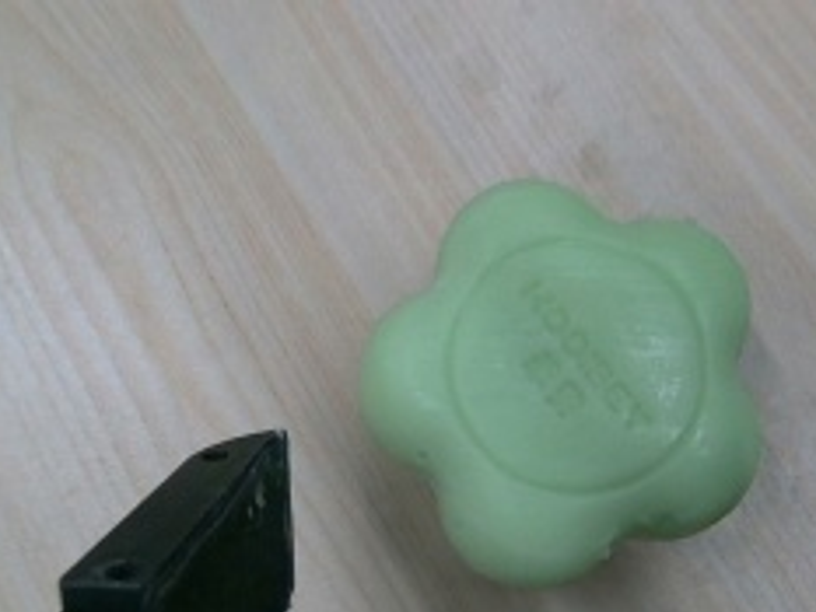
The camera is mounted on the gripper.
Q1. How broad is the pale green flower-shaped soap at (555,393)?
A. 124mm
B. 26mm
C. 57mm
A1. C

